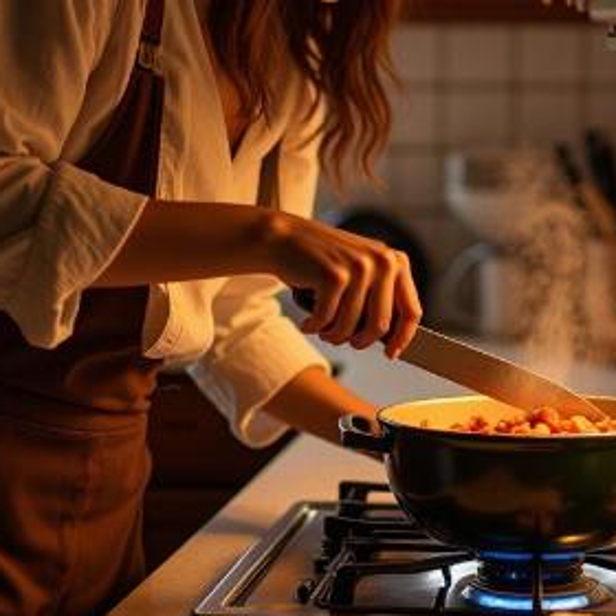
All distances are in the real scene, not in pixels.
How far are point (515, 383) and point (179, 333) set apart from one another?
0.30 meters

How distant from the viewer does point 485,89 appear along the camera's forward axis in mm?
3719

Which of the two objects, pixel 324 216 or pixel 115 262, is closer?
pixel 115 262

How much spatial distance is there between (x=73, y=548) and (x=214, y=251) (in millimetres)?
373

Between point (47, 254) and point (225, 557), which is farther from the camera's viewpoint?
point (225, 557)

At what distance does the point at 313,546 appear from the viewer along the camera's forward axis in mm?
1903

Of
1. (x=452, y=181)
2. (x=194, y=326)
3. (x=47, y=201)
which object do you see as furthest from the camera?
(x=452, y=181)

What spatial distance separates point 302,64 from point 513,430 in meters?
0.47

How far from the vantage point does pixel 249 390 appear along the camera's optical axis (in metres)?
2.08

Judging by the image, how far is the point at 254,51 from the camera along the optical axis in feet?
6.07

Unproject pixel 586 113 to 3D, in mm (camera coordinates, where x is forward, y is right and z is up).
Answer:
(3724, 504, 352)

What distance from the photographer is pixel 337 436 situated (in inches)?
83.1

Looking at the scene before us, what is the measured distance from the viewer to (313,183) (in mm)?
2131

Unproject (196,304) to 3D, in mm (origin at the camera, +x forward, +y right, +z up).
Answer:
(1859, -100, 3)

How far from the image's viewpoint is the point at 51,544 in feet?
5.87

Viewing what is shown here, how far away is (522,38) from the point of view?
3.70 metres

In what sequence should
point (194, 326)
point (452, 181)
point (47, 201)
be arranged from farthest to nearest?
point (452, 181) > point (194, 326) > point (47, 201)

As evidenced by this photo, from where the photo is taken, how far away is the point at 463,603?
168 centimetres

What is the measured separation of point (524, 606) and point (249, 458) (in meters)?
1.45

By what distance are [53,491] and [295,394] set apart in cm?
37

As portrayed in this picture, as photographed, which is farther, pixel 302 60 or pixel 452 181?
pixel 452 181

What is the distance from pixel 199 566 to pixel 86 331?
229 millimetres

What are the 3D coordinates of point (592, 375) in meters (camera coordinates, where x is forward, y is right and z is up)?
(3.01, 0.41, -0.10)
